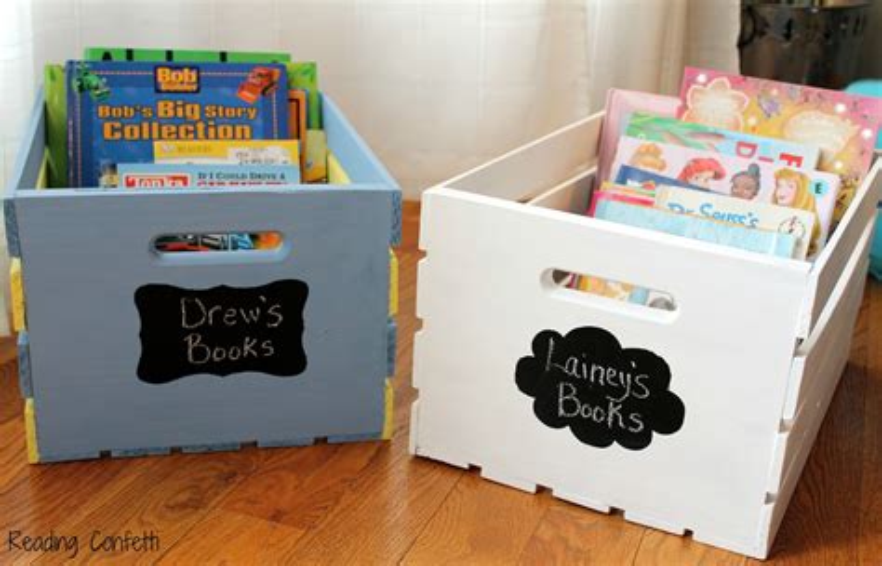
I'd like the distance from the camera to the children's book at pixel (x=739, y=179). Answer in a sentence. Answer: Measured from the camera, the children's book at pixel (x=739, y=179) is 186.1 cm away.
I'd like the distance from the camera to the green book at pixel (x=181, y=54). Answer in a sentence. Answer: Measured from the camera, the green book at pixel (x=181, y=54) is 192.8 cm away.
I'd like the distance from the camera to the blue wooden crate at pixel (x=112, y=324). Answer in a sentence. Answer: Measured from the camera, the blue wooden crate at pixel (x=112, y=324) is 168.5 cm away.
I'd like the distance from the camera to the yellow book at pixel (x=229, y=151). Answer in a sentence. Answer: Measured from the camera, the yellow book at pixel (x=229, y=151) is 189.4 cm away.
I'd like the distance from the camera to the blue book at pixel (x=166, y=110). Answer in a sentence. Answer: Measured from the camera, the blue book at pixel (x=166, y=110) is 190.6 cm away.
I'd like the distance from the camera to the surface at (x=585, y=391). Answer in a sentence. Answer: Measured from the camera, the surface at (x=585, y=391) is 167.6 cm away.
